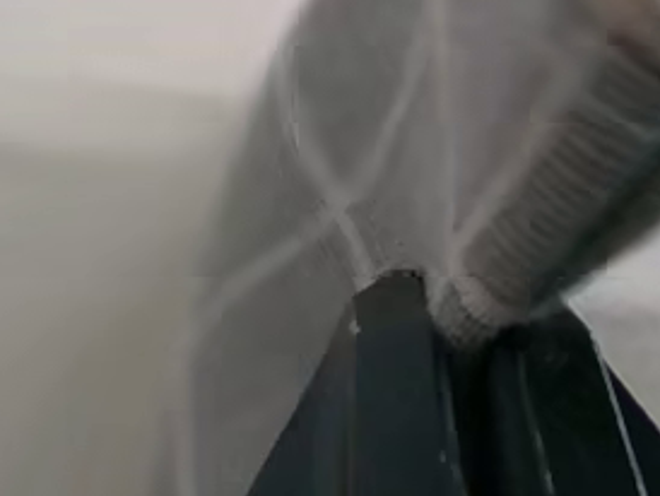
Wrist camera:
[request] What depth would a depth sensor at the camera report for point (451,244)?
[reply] The camera is 0.075 m from point (451,244).
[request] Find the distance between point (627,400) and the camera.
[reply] 0.069 m or so.
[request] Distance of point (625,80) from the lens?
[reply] It's roughly 0.061 m from the lens.
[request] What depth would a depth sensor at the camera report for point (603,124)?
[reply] Looks like 0.063 m.
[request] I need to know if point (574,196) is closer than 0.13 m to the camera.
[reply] yes
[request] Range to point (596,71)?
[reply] The camera is 0.062 m from point (596,71).
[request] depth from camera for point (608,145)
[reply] Estimated at 0.064 m.
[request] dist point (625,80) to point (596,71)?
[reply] Around 0.002 m.
